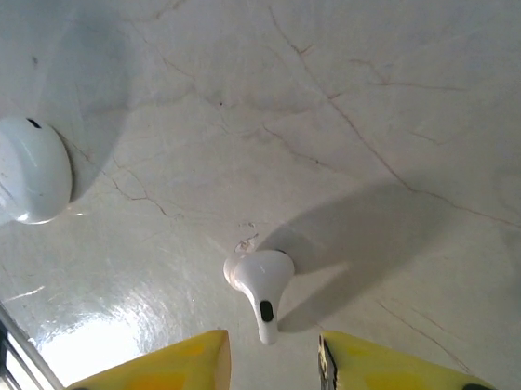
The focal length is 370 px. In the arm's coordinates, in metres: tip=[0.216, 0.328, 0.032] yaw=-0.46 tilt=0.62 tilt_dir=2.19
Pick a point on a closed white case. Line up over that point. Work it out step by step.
Closed white case: pixel (28, 169)
Spot straight below the gripper: (310, 317)
Gap right in the image ≈ -0.122 m
Gap up in the image ≈ 0.043 m
Image right, in the arm's axes = (cos(yaw), sin(yaw)) = (cos(-0.46), sin(-0.46)) = (0.896, -0.444)
Image up, in the arm's axes = (-sin(yaw), cos(yaw)) = (0.444, 0.896)
Move = gap right × image right + gap up × image up = -0.122 × (0.896, -0.444) + 0.043 × (0.444, 0.896) = (-0.090, 0.093) m
Target = tip + move = (0.216, 0.328) + (-0.090, 0.093) = (0.126, 0.421) m
Length of the move = √((-0.090)² + 0.093²) = 0.129 m
Lined up to begin with (within 0.02 m)? 0.129 ≥ 0.02, so no
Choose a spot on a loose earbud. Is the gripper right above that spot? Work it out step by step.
Loose earbud: pixel (259, 275)
Spot straight below the gripper: (310, 317)
Gap right in the image ≈ -0.010 m
Gap up in the image ≈ 0.015 m
Image right, in the arm's axes = (cos(yaw), sin(yaw)) = (cos(-0.46), sin(-0.46)) = (0.896, -0.444)
Image up, in the arm's axes = (-sin(yaw), cos(yaw)) = (0.444, 0.896)
Move = gap right × image right + gap up × image up = -0.010 × (0.896, -0.444) + 0.015 × (0.444, 0.896) = (-0.002, 0.018) m
Target = tip + move = (0.216, 0.328) + (-0.002, 0.018) = (0.214, 0.346) m
Length of the move = √((-0.002)² + 0.018²) = 0.018 m
Lined up (within 0.02 m)? 0.018 < 0.02, so yes
